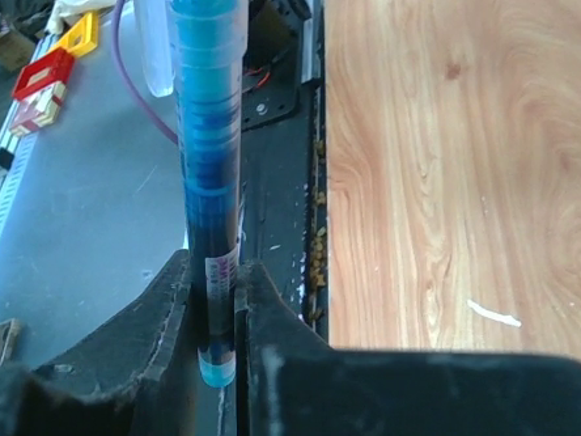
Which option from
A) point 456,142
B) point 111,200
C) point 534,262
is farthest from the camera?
point 111,200

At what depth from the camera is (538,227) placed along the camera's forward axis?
1.203 ft

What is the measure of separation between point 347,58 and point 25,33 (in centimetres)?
142.2

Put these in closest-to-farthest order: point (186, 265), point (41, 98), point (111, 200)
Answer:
point (186, 265), point (111, 200), point (41, 98)

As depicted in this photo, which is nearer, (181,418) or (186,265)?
(181,418)

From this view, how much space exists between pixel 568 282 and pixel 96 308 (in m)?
0.41

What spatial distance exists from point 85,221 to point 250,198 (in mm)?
233

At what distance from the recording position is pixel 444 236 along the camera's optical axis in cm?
39.6

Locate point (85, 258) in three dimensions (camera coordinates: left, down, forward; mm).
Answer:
(223, 44, 594)

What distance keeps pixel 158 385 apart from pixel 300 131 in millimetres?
461

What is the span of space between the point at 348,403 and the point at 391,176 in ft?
1.38

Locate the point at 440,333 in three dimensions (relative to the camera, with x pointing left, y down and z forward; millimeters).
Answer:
(-93, 72, 365)

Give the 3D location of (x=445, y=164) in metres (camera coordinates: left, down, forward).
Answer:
(-0.113, -0.040, 0.424)

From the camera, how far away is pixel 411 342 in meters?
0.37

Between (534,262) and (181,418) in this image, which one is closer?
(181,418)

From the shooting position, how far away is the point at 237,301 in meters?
0.11

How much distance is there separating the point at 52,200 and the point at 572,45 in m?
0.58

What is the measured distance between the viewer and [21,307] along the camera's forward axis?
612 mm

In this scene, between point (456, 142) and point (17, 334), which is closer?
point (456, 142)

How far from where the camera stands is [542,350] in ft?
1.08

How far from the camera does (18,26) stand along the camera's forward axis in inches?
61.57

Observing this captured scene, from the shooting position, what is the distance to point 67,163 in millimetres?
720

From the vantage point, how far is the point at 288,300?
436mm
